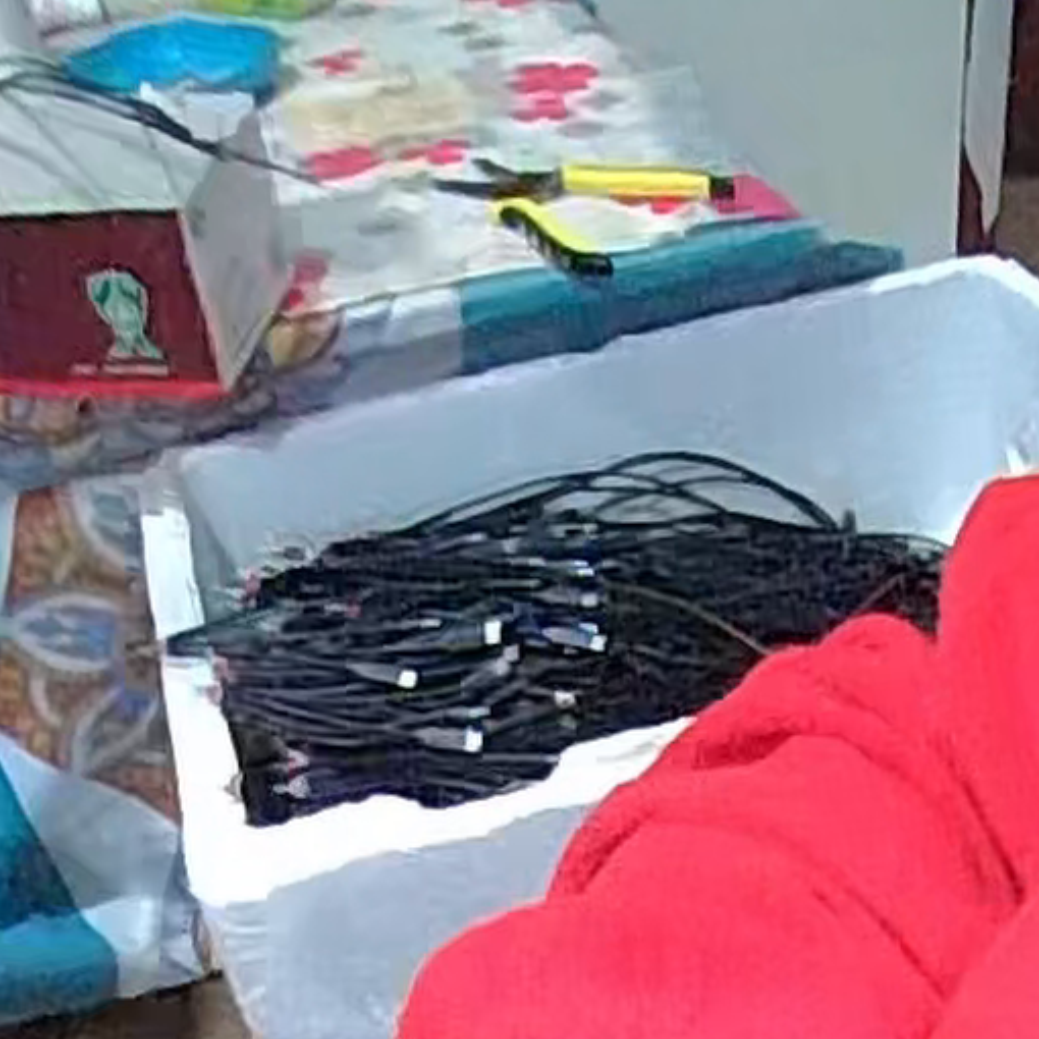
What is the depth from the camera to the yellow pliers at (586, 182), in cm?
87.7
